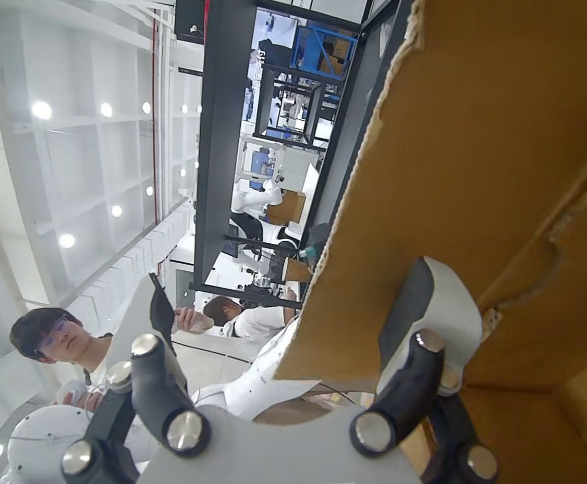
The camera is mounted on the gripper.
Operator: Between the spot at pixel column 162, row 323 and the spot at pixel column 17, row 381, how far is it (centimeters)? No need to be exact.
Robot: ~458 centimeters
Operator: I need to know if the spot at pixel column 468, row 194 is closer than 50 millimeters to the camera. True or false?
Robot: false
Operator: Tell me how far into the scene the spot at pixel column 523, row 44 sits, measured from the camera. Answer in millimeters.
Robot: ~81 millimeters
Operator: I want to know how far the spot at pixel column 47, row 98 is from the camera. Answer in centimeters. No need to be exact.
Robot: ~279 centimeters
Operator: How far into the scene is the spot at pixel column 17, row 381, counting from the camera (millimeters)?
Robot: ~2758 millimeters
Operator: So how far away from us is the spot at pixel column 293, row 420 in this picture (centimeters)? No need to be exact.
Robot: ~76 centimeters
